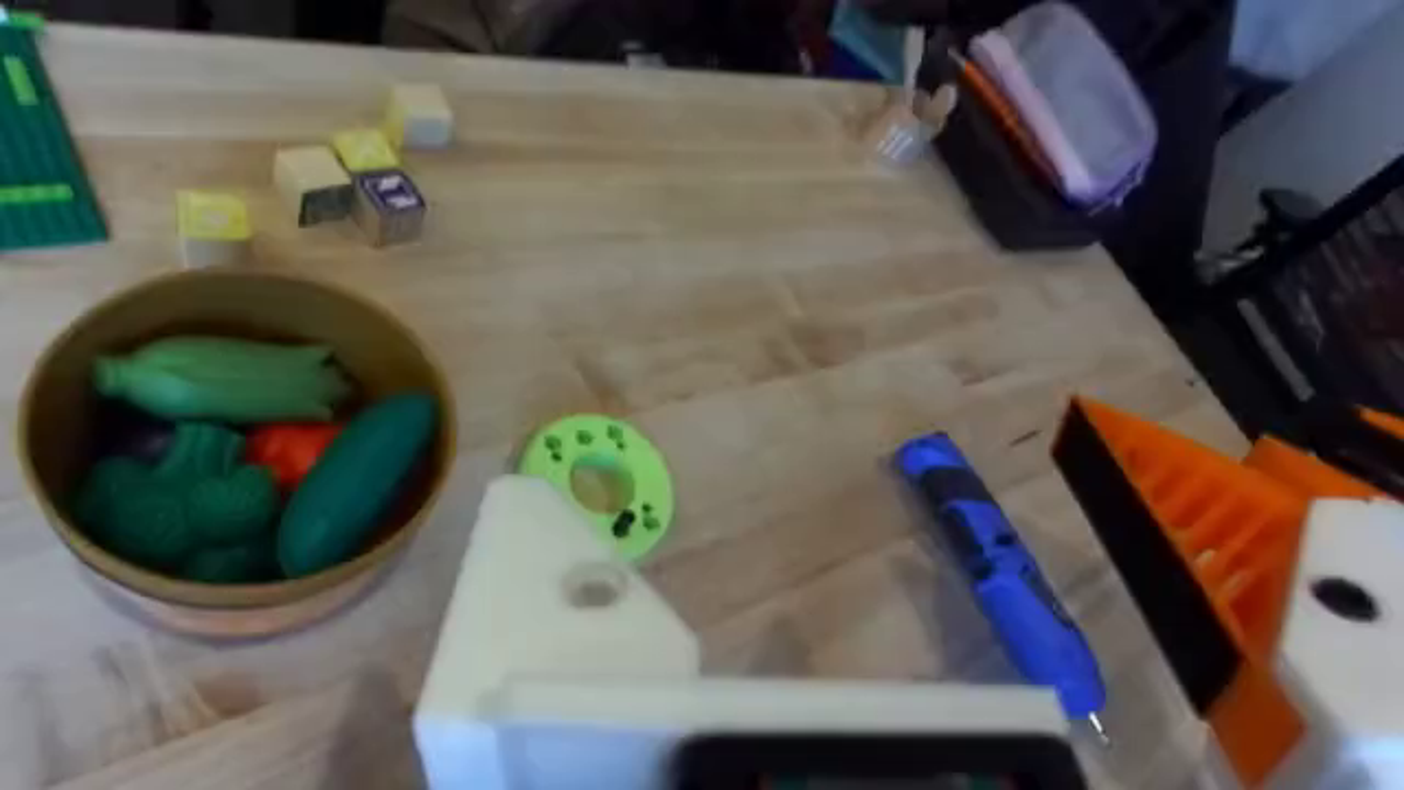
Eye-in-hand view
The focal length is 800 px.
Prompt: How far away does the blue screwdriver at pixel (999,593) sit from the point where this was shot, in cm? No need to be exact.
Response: 52cm, roughly.

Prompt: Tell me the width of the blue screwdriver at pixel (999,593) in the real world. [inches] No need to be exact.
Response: It measures about 2in.

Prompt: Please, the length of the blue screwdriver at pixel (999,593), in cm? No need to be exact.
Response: Maybe 23cm.

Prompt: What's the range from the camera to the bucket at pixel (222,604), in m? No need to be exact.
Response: It's roughly 0.27m from the lens.

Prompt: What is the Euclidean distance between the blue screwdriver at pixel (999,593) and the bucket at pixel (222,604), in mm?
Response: It comes to 436mm.

